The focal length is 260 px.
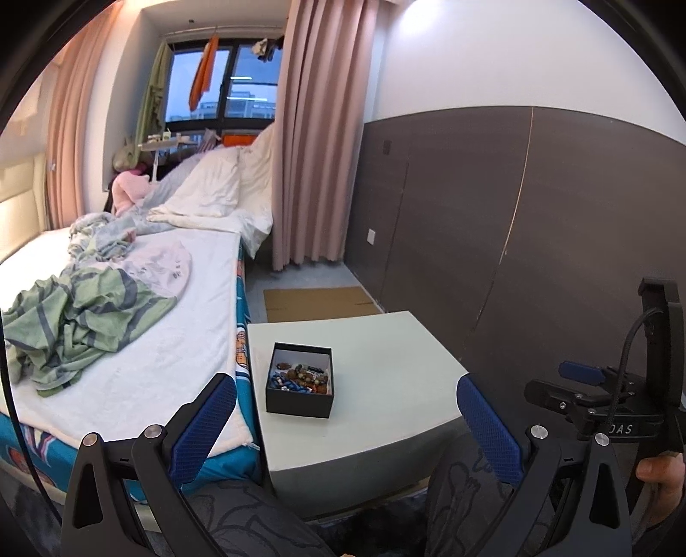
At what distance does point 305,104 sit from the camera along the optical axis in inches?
56.18

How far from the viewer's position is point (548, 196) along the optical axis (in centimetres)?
59.1

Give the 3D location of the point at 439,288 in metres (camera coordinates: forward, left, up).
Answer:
(1.140, -0.427, 0.043)

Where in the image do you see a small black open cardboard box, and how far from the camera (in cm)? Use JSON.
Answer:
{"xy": [300, 405], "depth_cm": 38.1}

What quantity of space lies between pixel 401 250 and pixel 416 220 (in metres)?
0.207

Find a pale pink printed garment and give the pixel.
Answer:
(165, 264)

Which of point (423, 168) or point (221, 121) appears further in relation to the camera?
point (221, 121)

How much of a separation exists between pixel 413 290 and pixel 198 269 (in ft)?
3.302

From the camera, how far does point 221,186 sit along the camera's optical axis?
1.505 m

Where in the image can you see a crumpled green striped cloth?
(77, 317)

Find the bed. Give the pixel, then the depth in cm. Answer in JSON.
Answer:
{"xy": [150, 343], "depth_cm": 45.2}

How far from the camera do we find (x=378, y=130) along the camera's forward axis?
5.075ft

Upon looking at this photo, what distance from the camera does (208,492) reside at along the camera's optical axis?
24.0 cm

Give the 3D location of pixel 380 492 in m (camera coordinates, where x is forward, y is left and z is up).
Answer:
(0.496, -0.084, -0.462)

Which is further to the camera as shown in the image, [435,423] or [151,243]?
[151,243]

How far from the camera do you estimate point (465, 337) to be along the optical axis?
0.985 metres

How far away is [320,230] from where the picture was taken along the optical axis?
1.943m

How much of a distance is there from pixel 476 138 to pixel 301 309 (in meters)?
1.266

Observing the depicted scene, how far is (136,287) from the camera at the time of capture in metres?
0.552

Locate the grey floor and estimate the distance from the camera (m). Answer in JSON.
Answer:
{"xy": [300, 274], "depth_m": 1.935}

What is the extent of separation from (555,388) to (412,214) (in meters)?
1.288

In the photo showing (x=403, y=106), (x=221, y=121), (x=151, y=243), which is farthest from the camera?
(x=221, y=121)
